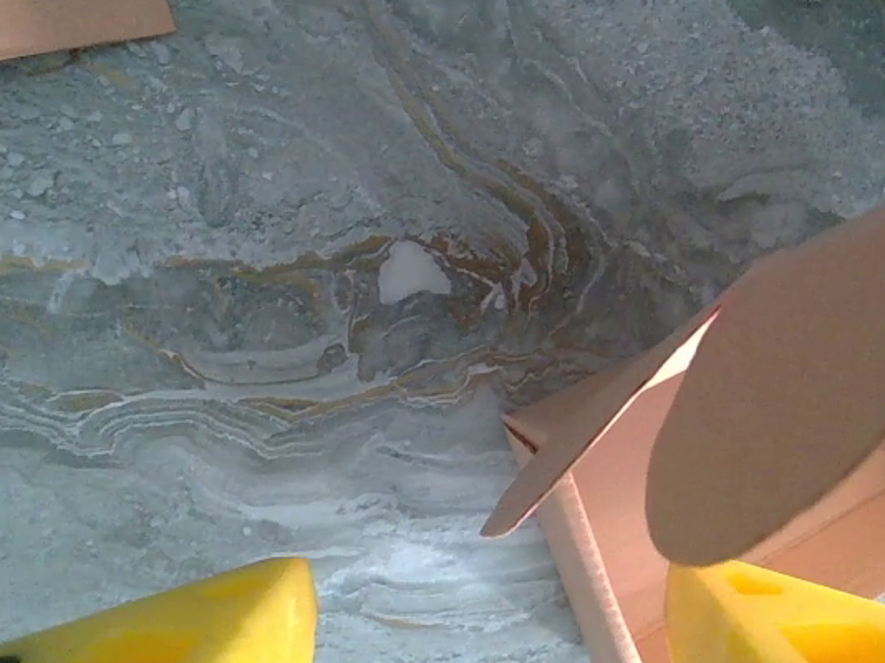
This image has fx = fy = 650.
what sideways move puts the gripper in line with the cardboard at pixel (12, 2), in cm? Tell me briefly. I'd say 10.7 centimeters to the left.
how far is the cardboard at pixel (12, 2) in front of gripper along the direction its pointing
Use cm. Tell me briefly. I'd say 9.3 centimeters.
